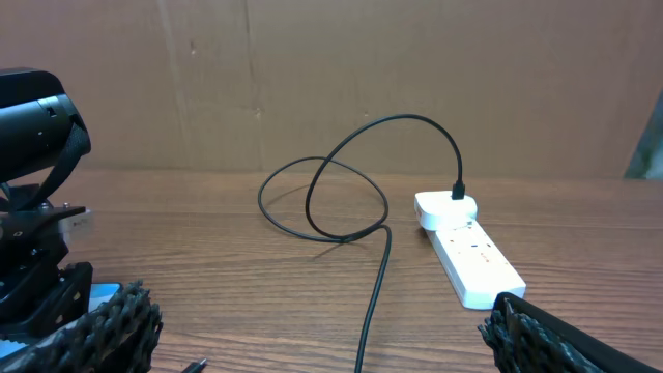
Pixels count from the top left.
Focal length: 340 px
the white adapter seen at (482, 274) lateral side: right
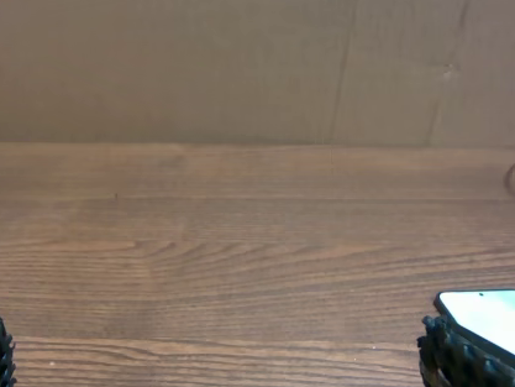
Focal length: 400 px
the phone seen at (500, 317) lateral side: right
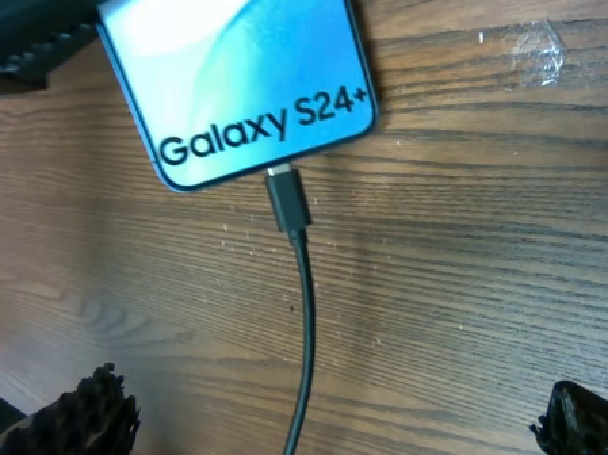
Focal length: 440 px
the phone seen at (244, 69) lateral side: left
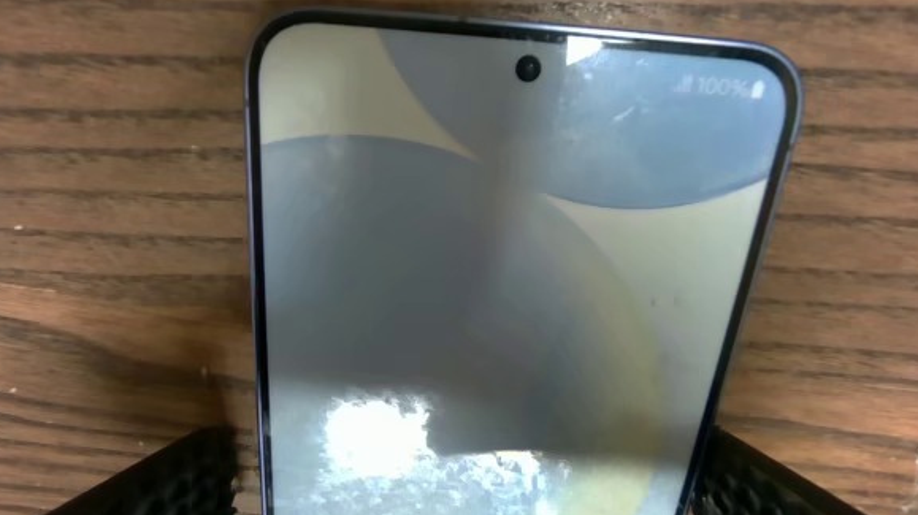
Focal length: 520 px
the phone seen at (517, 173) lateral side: right
